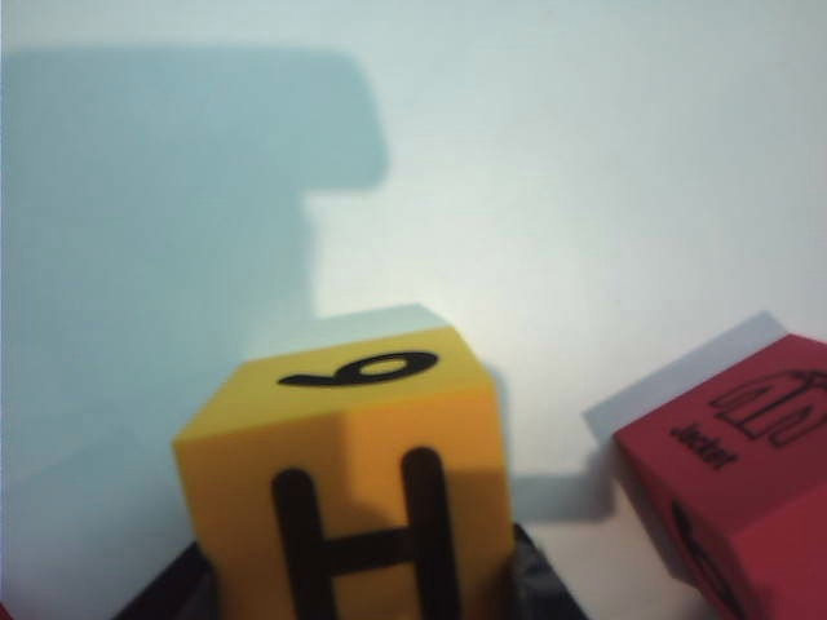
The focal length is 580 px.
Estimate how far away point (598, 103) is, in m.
0.13
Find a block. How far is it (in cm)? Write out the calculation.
Position in the image: (343, 468)
Opposite edges: (191, 510), (504, 468)
Size in pixels = √((504 - 191)² + (510 - 468)²) = 316 px
Physical size ≈ 4.6 cm
Distance = focal length · physical size / size in pixels = 580 · 4.6 / 316 = 8.4 cm
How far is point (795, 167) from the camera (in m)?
0.14
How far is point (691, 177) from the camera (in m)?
0.14
